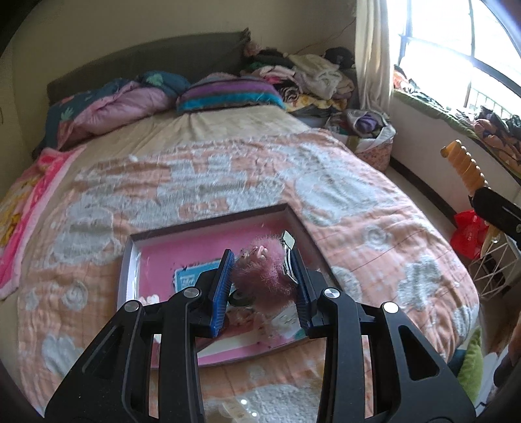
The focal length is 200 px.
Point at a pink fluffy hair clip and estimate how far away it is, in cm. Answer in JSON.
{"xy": [257, 273], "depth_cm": 9.1}
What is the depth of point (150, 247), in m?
0.316
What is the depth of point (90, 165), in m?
0.582
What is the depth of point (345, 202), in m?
0.425
